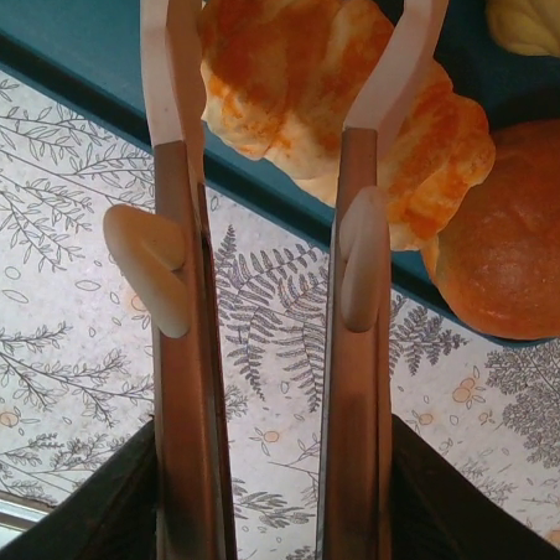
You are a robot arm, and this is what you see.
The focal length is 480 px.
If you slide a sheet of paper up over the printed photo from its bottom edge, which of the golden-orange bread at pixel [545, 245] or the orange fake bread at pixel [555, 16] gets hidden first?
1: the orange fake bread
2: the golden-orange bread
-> 2
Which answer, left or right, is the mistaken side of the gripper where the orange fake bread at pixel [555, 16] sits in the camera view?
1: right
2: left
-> 2
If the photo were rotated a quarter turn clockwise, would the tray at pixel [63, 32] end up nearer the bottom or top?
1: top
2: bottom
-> 1
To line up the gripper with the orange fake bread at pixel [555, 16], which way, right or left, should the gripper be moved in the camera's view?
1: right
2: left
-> 1
